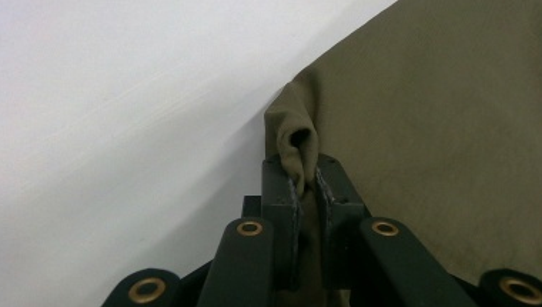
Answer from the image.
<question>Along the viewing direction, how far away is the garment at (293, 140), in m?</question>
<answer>It's roughly 0.097 m from the lens.</answer>
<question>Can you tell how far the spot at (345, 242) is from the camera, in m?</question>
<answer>About 0.076 m from the camera.</answer>
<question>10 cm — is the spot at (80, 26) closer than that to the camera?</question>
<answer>No</answer>
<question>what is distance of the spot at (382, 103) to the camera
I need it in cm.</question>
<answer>Around 12.5 cm.</answer>
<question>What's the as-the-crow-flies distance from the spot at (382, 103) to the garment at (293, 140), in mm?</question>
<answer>I'd say 50 mm.</answer>
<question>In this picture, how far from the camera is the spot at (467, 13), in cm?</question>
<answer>Close to 15.9 cm.</answer>
